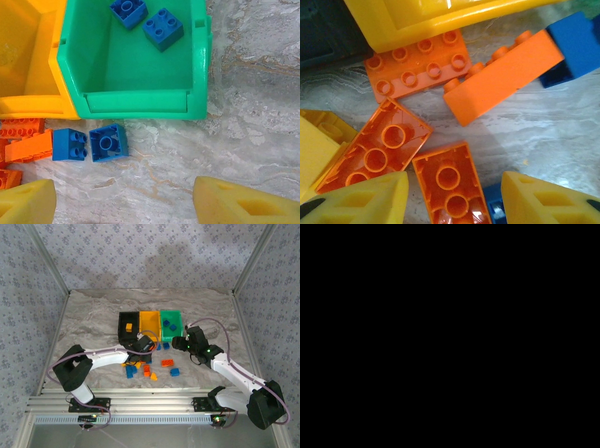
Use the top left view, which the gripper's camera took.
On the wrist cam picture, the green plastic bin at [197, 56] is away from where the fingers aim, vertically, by 1.5 inches up.
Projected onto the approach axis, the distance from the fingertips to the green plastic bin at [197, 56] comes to 3.2 inches.
